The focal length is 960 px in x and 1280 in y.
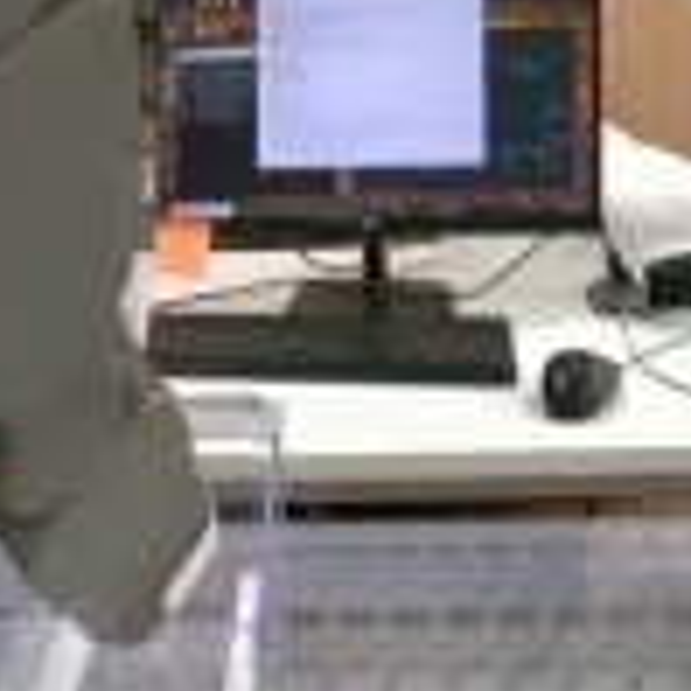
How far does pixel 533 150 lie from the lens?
43.52 inches

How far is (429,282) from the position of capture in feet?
4.022

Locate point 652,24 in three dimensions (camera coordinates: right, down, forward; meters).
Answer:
(0.794, -0.632, 2.520)

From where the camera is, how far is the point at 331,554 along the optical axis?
0.493m

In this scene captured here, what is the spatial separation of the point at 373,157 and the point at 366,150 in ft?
0.034

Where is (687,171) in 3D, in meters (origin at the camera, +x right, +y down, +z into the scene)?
(0.410, -0.161, 1.184)

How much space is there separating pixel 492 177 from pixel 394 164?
0.112 m

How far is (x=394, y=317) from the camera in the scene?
3.566 ft

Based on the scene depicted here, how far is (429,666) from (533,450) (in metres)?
0.414

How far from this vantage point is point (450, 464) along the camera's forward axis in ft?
2.628

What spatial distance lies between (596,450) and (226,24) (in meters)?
0.593

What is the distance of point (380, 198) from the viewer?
1126mm

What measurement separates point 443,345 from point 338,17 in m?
0.333

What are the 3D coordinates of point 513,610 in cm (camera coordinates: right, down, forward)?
(7.5, 9.0, 45.0)

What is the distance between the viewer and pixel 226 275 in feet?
4.298

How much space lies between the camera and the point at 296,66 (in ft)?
3.695

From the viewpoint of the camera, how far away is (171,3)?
3.728 ft
